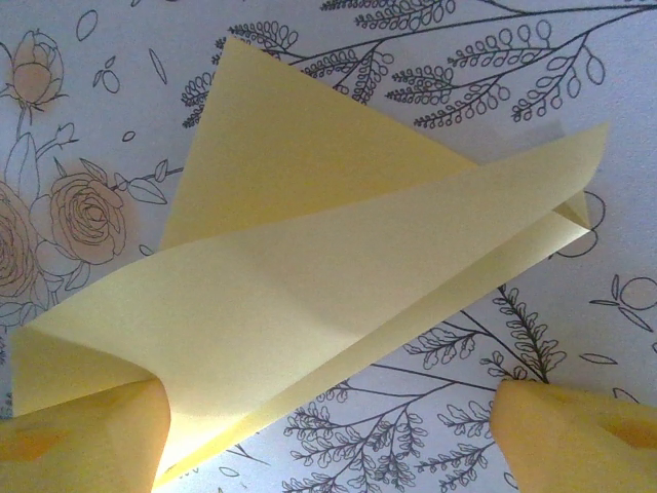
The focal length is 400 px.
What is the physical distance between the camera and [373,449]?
0.104 meters

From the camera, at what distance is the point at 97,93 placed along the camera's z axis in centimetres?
10.0

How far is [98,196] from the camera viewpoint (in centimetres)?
10.8

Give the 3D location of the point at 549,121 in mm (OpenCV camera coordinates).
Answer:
(41, -23, 75)

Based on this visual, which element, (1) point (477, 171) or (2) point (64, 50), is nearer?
(1) point (477, 171)

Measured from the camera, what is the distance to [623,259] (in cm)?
7.7

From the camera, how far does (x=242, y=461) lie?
4.64 inches

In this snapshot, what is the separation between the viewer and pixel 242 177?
92 millimetres

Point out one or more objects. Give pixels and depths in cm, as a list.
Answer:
- folded yellow paper (309, 278): 9.0 cm

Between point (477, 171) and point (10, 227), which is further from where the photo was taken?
point (10, 227)

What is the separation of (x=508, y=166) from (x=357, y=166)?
3.0 centimetres

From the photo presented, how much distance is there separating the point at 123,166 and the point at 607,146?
10.9cm

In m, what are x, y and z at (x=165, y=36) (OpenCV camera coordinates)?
(-0.038, -0.048, 0.092)

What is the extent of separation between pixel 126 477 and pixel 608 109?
11.3cm

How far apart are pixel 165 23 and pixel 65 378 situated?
0.094 m

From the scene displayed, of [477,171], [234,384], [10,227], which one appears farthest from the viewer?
[10,227]

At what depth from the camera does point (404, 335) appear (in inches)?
3.62

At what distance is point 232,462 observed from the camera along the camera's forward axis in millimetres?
119
